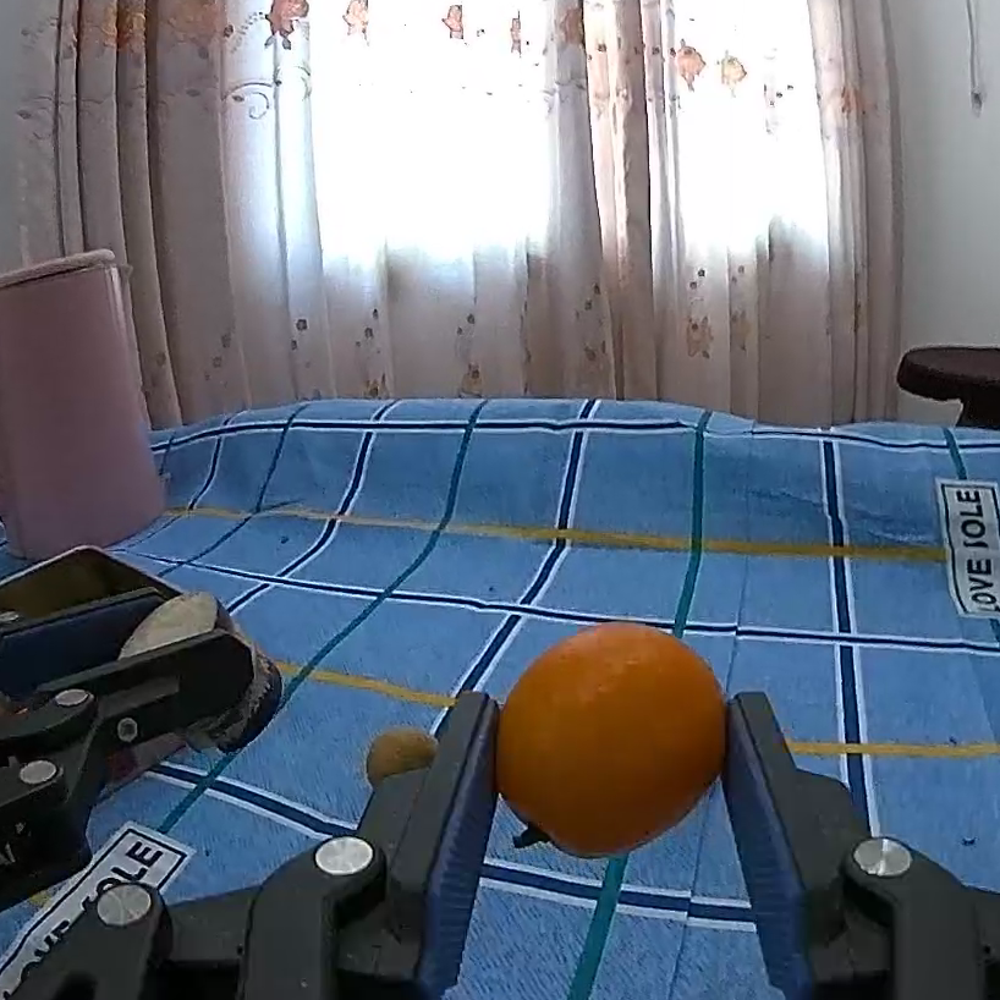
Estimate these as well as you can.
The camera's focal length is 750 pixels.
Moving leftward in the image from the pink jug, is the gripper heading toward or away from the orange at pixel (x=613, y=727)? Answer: away from
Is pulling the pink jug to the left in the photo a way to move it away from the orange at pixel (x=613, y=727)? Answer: yes
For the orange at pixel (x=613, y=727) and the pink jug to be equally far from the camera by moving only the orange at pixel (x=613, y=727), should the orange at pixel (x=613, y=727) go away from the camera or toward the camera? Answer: away from the camera
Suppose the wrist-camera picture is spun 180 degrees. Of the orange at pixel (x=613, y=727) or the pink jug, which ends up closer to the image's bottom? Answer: the pink jug
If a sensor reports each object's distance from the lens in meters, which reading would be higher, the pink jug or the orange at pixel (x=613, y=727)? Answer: the pink jug
